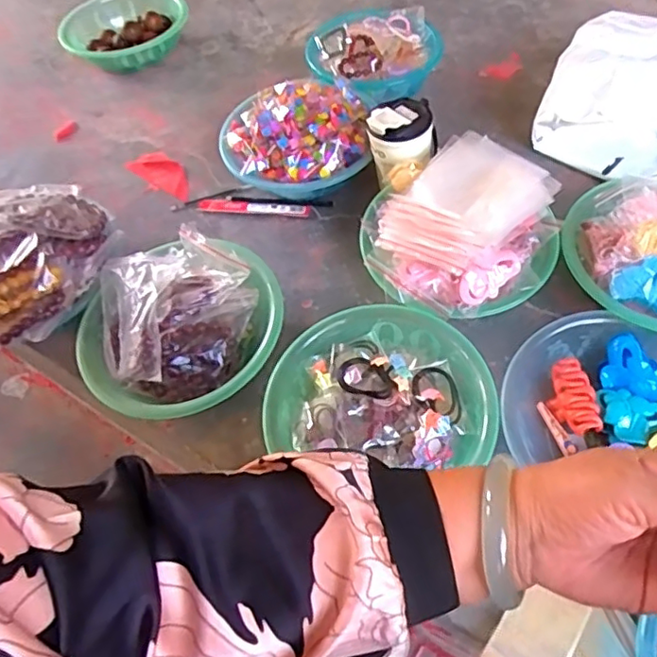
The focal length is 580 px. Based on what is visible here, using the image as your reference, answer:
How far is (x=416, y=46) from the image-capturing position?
939mm

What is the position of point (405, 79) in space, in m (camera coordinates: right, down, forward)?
(0.124, -0.404, 0.911)

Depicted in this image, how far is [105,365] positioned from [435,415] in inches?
15.39

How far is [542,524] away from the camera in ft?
0.937

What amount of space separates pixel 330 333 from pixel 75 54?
0.884 metres

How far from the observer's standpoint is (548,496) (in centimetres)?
28.5

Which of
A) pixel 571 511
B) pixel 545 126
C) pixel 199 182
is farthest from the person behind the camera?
pixel 199 182

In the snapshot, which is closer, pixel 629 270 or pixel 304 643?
pixel 304 643

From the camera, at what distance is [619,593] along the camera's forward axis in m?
0.284

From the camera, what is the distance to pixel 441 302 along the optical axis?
0.682 meters

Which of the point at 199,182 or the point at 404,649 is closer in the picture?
the point at 404,649

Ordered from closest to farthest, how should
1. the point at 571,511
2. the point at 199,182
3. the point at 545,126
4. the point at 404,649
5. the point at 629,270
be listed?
1. the point at 571,511
2. the point at 629,270
3. the point at 404,649
4. the point at 545,126
5. the point at 199,182

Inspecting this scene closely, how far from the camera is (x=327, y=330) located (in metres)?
0.682

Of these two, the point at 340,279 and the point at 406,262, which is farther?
the point at 340,279

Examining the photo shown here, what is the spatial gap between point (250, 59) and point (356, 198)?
0.444m

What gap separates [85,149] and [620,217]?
894mm

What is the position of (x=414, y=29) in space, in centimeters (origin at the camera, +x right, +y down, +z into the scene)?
(14.9, -51.9, 96.6)

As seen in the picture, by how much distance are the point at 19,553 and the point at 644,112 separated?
35.32 inches

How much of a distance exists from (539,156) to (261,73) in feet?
1.906

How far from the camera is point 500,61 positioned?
1.006 metres

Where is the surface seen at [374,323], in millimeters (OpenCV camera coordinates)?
(55, -7, 686)

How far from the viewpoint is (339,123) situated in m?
0.826

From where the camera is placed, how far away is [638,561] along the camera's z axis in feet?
0.936
